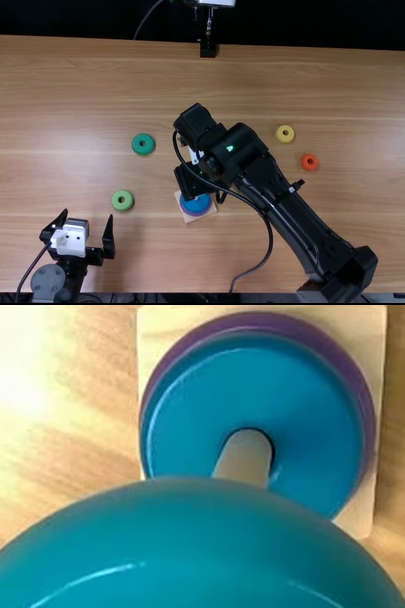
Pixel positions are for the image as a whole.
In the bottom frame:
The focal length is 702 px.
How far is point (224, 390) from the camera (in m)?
0.201
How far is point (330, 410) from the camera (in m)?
0.200
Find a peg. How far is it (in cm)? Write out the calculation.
Location: (240, 461)
Edges: (222, 451), (271, 461)
Size in the image = √((271 − 222)² + (461 − 451)²) = 50 px
Actual size ≈ 1.3 cm
Depth = focal length × actual size / size in the image = 702 × 1.3 / 50 = 18.3 cm
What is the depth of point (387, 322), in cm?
24.6
